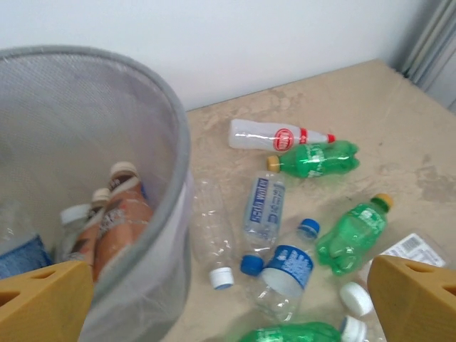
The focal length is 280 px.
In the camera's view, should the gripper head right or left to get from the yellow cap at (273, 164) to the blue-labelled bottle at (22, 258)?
Left

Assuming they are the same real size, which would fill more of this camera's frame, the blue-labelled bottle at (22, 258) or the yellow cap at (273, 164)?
The blue-labelled bottle

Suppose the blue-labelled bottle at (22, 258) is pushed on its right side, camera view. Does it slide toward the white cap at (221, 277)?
No

